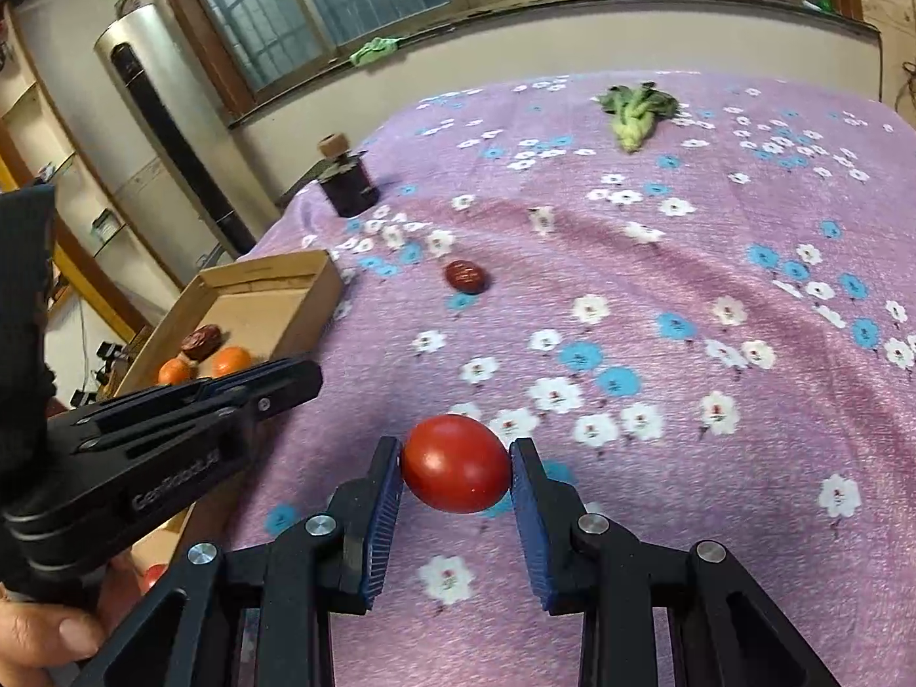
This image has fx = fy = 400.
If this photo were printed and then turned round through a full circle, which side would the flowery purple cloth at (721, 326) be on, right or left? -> right
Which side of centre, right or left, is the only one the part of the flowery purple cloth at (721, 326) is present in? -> right
